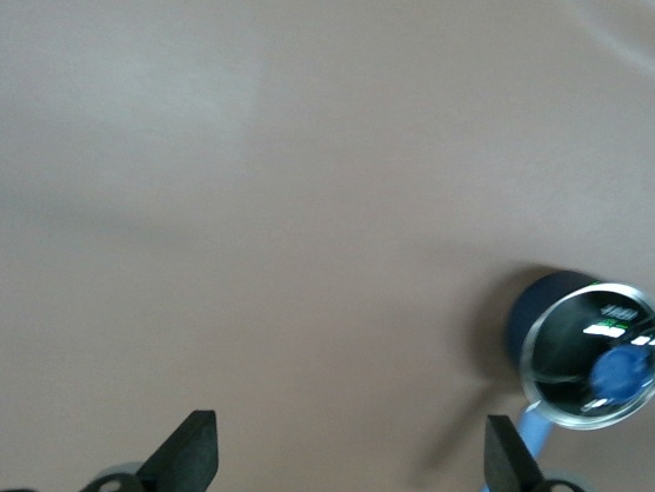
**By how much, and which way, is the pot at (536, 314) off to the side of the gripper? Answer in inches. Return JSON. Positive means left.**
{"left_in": -7.2}

